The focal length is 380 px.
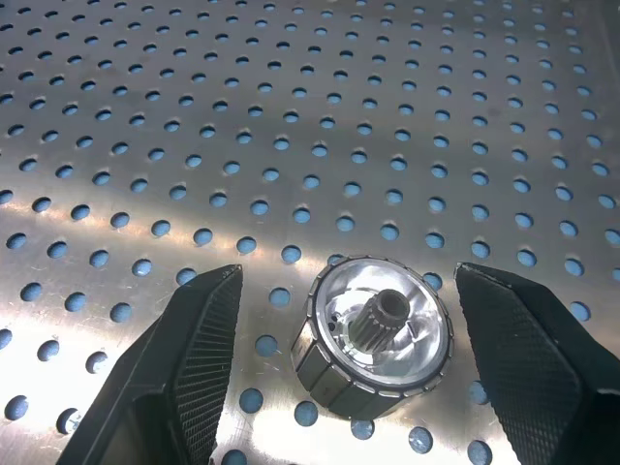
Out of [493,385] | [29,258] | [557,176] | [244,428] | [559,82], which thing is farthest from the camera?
[559,82]

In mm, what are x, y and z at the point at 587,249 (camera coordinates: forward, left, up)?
(147, -111, -8)

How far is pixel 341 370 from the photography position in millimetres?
94

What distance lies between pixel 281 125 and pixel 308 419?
122 millimetres

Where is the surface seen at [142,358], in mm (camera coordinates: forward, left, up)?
(64, 27, -22)

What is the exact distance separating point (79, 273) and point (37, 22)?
164 mm

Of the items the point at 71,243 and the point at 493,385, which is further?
the point at 71,243

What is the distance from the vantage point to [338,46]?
0.206 meters

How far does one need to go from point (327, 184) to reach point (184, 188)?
58mm

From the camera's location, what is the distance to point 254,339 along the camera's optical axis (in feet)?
0.409

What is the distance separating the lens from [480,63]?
0.671 ft

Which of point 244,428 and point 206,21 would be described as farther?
point 206,21

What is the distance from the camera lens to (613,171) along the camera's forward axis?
0.167 m

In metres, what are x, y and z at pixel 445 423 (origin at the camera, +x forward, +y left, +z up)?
(0.113, -0.043, -0.058)

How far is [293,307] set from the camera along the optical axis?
13.1 centimetres

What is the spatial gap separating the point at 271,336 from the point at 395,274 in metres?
0.047

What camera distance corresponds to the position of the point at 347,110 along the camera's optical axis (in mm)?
181

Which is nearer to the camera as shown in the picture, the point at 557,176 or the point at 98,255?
the point at 98,255

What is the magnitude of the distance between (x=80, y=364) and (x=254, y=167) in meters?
0.095

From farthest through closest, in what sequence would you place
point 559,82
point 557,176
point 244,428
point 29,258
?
point 559,82, point 557,176, point 29,258, point 244,428

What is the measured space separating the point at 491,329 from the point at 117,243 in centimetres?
12.5

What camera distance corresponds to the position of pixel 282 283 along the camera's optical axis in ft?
0.446

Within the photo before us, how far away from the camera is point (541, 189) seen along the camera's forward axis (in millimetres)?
161
